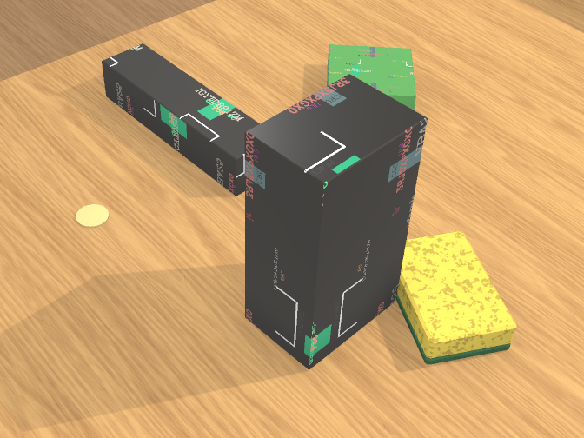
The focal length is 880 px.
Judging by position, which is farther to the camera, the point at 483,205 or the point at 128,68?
the point at 128,68

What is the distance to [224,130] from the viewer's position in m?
0.719

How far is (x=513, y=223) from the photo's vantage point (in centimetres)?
70.9

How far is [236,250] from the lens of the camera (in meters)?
0.675

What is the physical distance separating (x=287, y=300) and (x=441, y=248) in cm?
14.1

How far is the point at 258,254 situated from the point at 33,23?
69.31 inches

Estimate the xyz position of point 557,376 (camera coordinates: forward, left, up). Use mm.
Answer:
(599, -180, -107)

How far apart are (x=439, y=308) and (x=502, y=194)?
0.559 ft

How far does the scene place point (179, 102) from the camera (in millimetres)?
745

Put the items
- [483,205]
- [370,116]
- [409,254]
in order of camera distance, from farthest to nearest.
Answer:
1. [483,205]
2. [409,254]
3. [370,116]

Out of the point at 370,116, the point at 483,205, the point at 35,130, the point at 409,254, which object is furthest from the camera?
the point at 35,130

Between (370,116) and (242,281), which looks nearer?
(370,116)

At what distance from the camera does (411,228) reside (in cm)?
70.0

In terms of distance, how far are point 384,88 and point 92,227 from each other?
291 millimetres

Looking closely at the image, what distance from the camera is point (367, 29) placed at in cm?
92.0

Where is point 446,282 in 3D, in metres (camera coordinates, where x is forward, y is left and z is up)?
(0.623, -0.109, -0.045)

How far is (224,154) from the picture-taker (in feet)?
2.304

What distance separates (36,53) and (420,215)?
155.7 cm

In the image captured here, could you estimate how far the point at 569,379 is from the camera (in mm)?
597

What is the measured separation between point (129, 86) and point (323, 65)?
202 mm

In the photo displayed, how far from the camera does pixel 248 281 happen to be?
59.6cm

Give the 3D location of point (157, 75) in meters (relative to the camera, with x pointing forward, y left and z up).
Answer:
(0.774, 0.118, 0.127)

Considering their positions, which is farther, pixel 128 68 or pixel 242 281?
pixel 128 68
